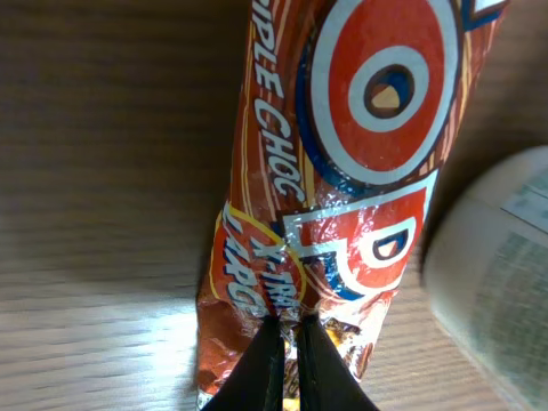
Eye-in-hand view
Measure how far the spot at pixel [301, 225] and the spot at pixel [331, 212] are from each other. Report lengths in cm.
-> 0.6 cm
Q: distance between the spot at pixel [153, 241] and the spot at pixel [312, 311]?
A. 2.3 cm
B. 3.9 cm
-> B.
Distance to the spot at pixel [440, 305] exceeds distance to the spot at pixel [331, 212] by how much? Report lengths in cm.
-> 3.1 cm
